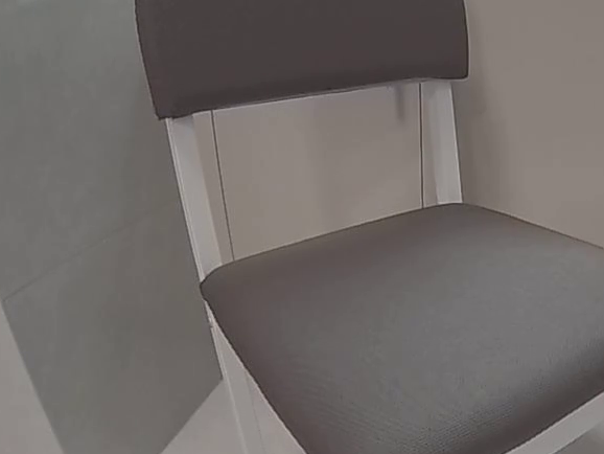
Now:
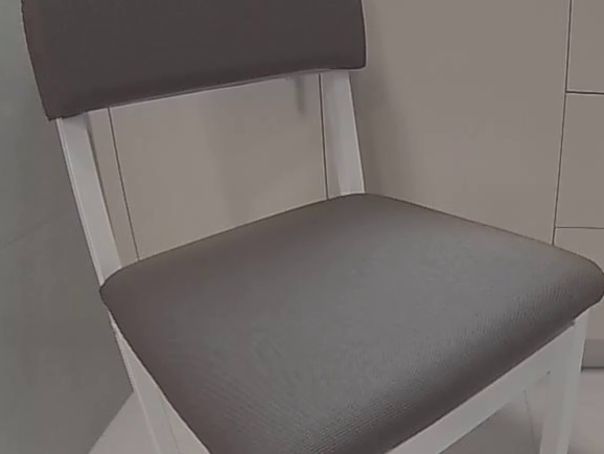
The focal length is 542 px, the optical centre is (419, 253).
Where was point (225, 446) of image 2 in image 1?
[323, 448]
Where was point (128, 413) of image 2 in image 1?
[213, 404]
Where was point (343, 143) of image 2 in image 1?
[442, 152]
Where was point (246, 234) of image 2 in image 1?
[344, 239]
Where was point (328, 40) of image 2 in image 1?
[433, 50]
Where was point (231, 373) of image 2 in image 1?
[330, 377]
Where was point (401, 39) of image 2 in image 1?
[502, 50]
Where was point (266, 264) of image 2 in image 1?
[365, 270]
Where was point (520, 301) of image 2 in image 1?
out of view
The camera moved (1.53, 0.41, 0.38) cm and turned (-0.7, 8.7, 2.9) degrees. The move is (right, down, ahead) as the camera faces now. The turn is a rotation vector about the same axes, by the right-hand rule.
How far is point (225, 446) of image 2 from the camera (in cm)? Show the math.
In image 1: (323, 448)
Lens distortion: too large to triangulate
Estimated depth: about 30.4 cm
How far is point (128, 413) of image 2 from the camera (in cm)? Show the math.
In image 1: (213, 404)
Lens distortion: too large to triangulate
Estimated depth: about 94.9 cm
